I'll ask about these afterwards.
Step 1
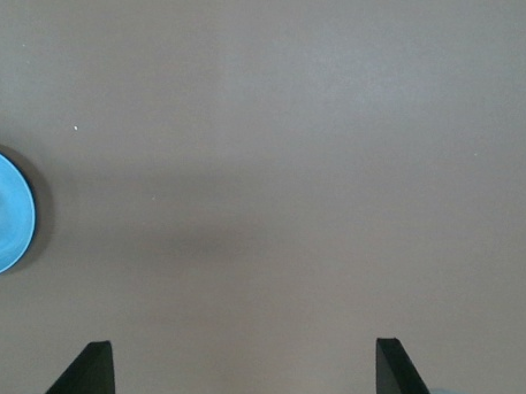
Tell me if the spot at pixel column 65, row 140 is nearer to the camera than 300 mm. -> No.
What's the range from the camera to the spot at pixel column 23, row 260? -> 663 mm.
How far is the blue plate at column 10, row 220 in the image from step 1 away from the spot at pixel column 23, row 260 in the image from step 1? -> 64 mm.
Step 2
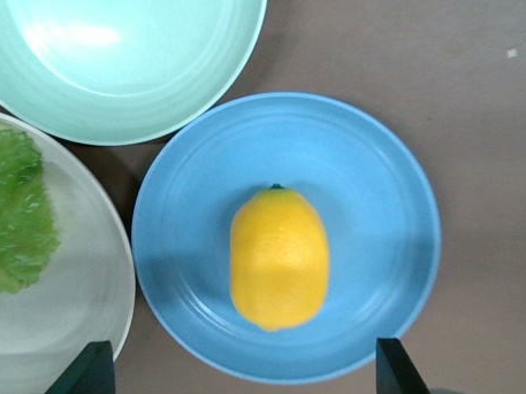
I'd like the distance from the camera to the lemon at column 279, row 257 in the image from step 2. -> 256 mm.
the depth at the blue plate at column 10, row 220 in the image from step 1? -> 641 mm.
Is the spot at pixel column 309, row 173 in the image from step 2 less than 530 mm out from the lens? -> Yes.
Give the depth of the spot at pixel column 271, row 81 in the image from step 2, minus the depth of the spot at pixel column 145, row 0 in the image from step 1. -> -295 mm.
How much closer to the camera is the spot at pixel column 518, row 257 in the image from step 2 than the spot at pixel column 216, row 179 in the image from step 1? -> 320 mm.
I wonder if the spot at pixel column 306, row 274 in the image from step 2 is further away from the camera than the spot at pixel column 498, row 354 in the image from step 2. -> No.
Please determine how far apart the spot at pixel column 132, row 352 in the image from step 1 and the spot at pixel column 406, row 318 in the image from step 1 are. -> 414 mm.
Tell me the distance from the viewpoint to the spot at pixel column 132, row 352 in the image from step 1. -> 685 mm.
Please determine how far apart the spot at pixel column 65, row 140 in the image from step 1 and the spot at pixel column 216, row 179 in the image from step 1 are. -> 219 mm.
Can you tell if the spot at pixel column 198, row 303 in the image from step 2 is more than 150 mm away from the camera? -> Yes.
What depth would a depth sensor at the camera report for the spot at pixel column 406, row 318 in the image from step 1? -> 660 mm.
